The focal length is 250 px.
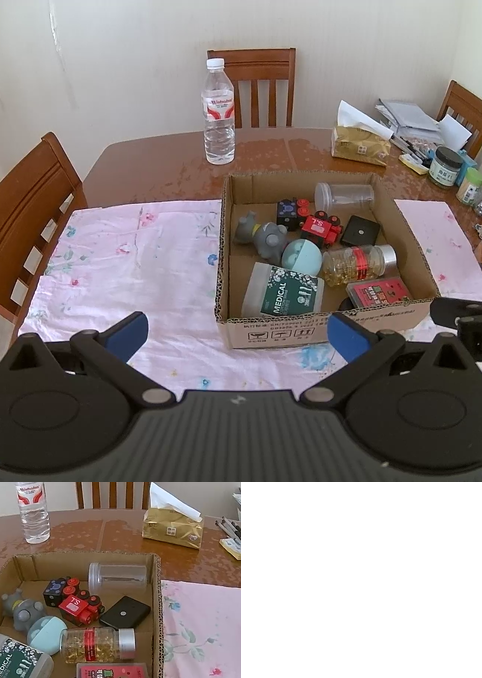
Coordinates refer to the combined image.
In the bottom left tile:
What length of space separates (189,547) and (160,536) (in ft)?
0.223

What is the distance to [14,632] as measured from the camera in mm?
358

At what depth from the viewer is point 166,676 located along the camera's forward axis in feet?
1.037

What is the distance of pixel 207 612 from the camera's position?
0.405m

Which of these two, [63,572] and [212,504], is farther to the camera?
[212,504]

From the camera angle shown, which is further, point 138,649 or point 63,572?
point 63,572

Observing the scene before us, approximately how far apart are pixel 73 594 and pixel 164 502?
28.9cm

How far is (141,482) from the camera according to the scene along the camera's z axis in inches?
47.31

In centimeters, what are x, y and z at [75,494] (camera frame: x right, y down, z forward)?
(-23.6, -46.5, 130.6)

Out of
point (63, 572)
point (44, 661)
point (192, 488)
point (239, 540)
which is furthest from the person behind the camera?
point (192, 488)

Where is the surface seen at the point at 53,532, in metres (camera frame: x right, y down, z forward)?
(-0.161, -0.122, 0.608)

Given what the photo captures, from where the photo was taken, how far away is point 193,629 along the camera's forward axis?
37.8 cm

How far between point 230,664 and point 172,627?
10.6 centimetres

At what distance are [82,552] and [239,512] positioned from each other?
42.32 inches

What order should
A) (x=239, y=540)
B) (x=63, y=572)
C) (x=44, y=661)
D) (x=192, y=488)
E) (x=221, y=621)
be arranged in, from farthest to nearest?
(x=192, y=488), (x=239, y=540), (x=63, y=572), (x=221, y=621), (x=44, y=661)

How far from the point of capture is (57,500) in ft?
4.342

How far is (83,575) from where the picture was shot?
1.434ft

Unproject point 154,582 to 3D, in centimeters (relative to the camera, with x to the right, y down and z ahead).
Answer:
(5.1, 0.3, 38.7)

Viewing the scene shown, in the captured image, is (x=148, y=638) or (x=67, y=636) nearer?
(x=67, y=636)

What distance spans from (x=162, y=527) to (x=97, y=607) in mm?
264

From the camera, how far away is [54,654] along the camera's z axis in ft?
1.062

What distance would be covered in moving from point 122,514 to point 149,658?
45.1 cm

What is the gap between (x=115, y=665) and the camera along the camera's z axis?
29.5 cm
